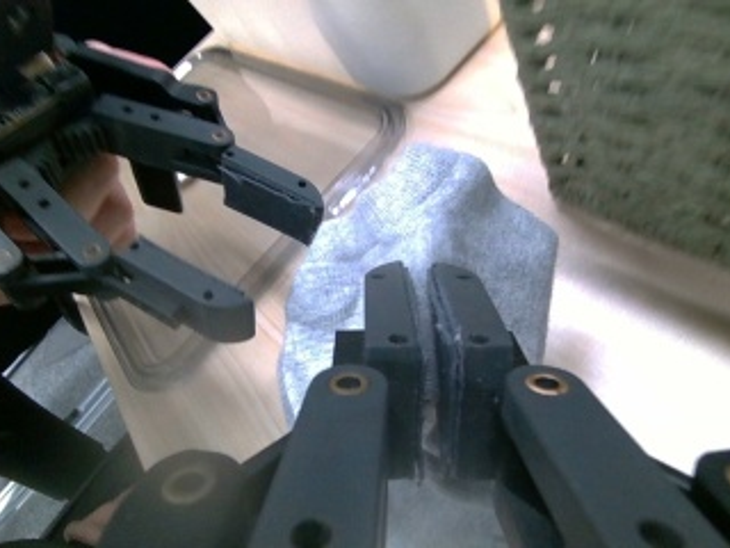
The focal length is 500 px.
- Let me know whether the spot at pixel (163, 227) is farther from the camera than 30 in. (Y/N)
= N
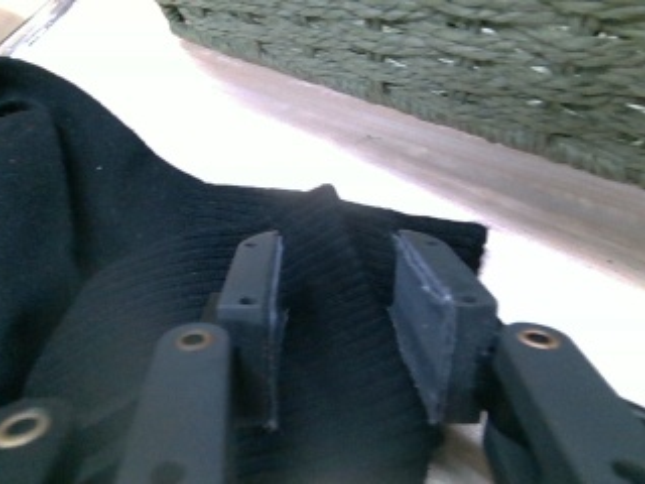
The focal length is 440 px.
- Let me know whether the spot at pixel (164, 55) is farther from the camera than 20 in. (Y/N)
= N
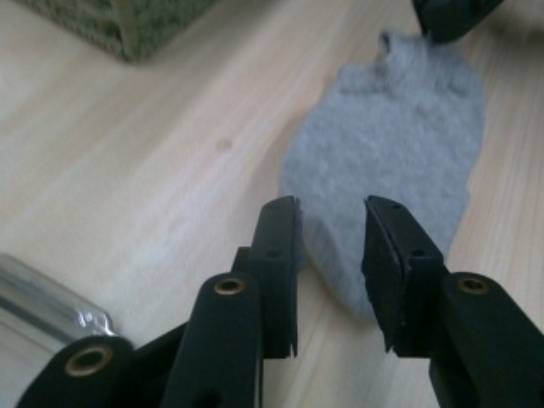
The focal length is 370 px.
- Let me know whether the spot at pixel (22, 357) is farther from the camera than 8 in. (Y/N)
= N
